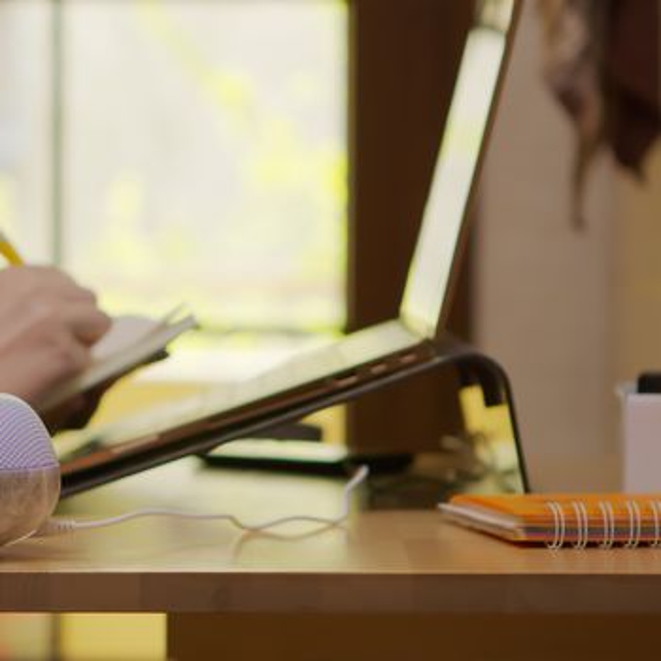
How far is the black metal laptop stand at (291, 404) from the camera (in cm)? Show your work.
Edges: (58, 460), (524, 457)
True span ≈ 20.7 cm
Span in pixels = √((524 − 58)² + (460 − 457)²) = 466 px
Focal length ≈ 3070 px
Distance from the camera = focal length × true span ÷ span in pixels = 3070 × 20.7 ÷ 466 = 136.4 cm
